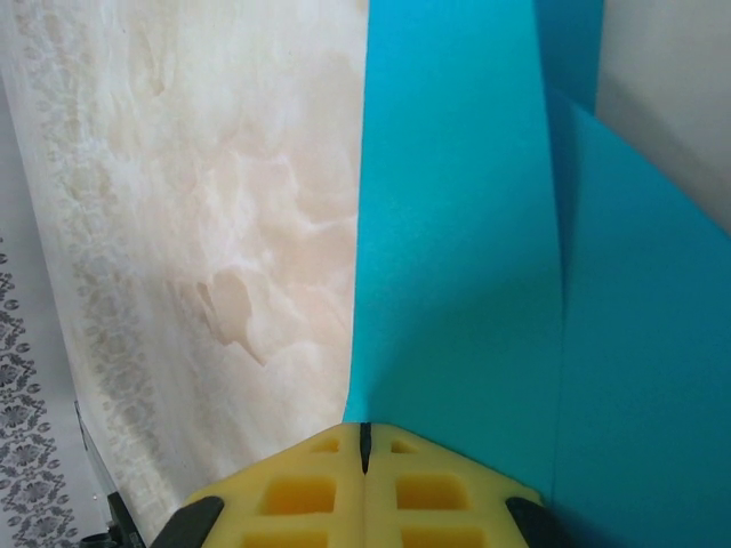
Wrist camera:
Question: How far away does the spot at [296, 307] sit from the point where this was shot?
Options: 60 mm | 110 mm
Answer: 110 mm

Question: The spot at [201, 188] is how far from the camera?
Options: 138 mm | 87 mm | 35 mm | 55 mm
Answer: 138 mm

Question: quick q: the spot at [308, 145] farther from cam than the spot at [136, 498]?
Options: No | Yes
Answer: No

